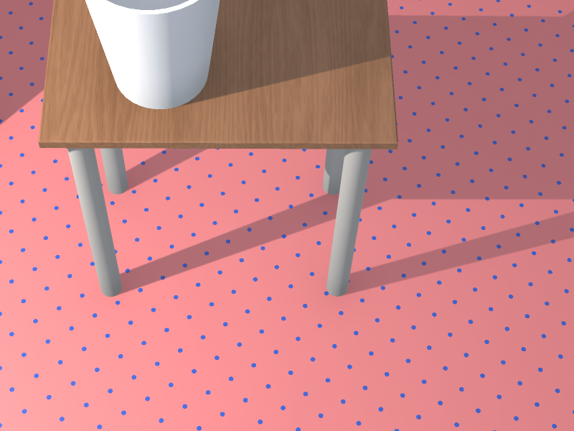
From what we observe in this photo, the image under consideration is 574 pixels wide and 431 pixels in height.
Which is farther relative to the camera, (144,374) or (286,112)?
(144,374)

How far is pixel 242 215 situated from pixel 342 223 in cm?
14.8

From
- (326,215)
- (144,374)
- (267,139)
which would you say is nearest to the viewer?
(267,139)

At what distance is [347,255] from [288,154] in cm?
14.9

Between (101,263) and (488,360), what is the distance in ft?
0.967

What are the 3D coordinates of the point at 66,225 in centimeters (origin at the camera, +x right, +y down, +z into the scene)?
(-17.3, 0.8, 90.8)

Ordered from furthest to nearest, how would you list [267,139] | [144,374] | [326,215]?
[326,215]
[144,374]
[267,139]

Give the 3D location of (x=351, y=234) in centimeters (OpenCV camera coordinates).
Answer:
(4.5, 1.3, 80.2)

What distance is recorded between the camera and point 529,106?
3.216ft

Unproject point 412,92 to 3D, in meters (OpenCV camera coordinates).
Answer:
(0.107, -0.105, 0.984)

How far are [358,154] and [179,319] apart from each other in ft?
0.759

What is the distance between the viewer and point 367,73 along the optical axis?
2.370 feet

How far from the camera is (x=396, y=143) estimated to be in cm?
69.8

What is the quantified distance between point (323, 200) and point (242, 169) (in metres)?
0.071

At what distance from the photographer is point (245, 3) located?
74.8 cm

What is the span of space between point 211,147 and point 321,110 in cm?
7.1

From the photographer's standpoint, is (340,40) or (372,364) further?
(372,364)

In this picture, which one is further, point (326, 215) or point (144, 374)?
point (326, 215)

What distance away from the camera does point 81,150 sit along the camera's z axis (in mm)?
705

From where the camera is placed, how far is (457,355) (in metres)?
0.863

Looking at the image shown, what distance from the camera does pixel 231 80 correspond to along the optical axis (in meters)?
0.717

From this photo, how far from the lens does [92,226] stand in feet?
2.577

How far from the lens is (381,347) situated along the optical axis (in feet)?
2.837
